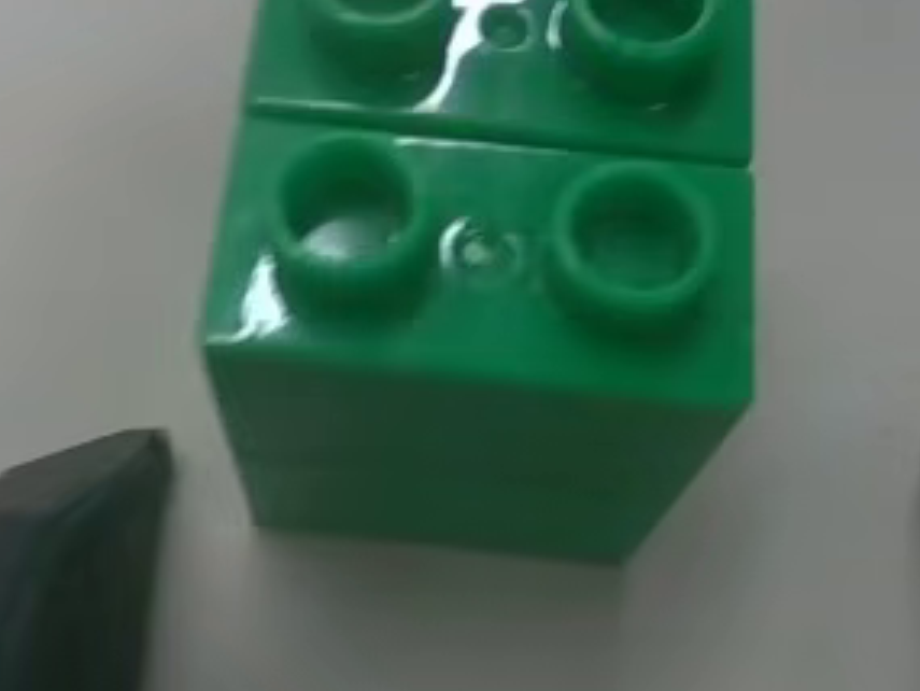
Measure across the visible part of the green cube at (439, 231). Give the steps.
Real size ≈ 3.2 cm
Edges: (222, 210), (752, 262)
Size in pixels = sqrt((752 - 222)^2 + (262 - 210)^2) = 533 px
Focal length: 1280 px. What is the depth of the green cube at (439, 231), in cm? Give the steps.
Depth = focal length * real size / size in pixels = 1280 * 3.2 / 533 = 7.7 cm
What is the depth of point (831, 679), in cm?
9.6
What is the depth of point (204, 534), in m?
0.099
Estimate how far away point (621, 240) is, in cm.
7.7
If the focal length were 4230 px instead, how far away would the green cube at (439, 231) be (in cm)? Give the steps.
Depth = focal length * real size / size in pixels = 4230 * 3.2 / 533 = 25.4 cm
